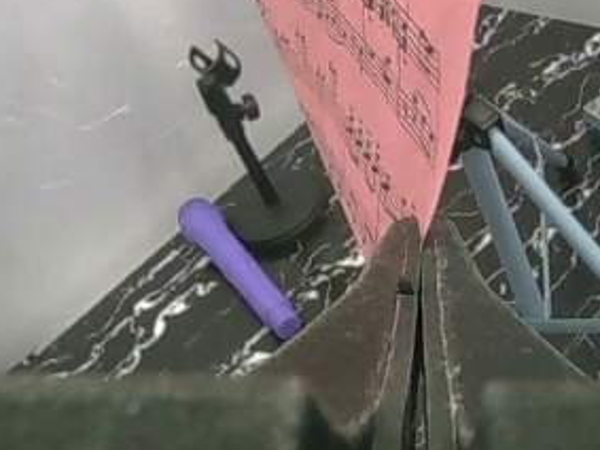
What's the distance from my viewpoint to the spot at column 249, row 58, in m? 1.045 m.
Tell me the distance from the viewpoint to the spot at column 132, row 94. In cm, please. 96.9 cm.
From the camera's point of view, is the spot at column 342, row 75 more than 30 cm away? No.
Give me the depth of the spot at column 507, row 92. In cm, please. 93.8 cm.
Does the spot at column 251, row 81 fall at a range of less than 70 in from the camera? Yes.
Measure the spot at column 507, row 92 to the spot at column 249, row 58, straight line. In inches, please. 12.8 in.
